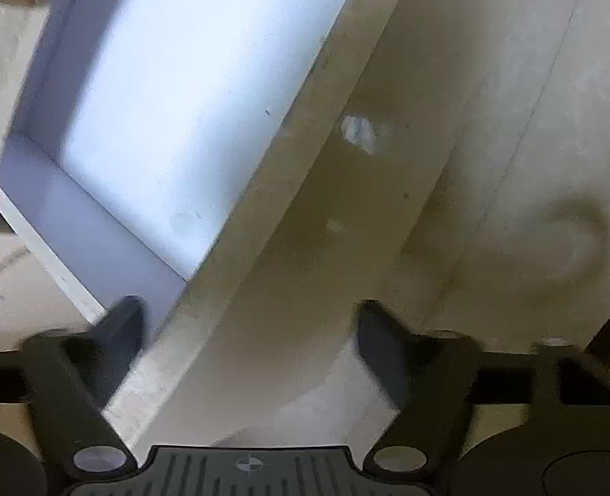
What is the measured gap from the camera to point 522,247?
281 millimetres

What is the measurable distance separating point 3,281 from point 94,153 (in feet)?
0.34

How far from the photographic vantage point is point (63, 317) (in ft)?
1.05

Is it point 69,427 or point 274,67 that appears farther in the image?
point 274,67

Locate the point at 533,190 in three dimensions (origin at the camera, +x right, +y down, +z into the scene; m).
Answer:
(0.134, -0.030, 0.276)

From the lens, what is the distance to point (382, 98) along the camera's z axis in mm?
140

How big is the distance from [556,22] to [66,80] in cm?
33.5

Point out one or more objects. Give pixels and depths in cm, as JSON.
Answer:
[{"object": "drawer", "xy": [238, 18], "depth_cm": 25.2}, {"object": "glossy floor tiles", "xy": [593, 86], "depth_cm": 25.2}]

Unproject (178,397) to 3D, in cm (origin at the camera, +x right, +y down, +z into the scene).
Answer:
(-3.7, 4.6, 14.6)

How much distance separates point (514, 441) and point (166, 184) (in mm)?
248

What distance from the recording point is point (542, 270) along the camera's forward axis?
276mm

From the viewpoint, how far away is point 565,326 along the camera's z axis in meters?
0.27

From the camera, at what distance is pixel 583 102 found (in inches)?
10.08

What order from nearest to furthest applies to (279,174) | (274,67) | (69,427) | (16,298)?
(69,427)
(279,174)
(274,67)
(16,298)

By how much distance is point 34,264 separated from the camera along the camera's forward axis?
276 mm

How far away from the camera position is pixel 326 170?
0.14 meters

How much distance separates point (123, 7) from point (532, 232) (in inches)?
11.66

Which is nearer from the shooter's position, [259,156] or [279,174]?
[279,174]
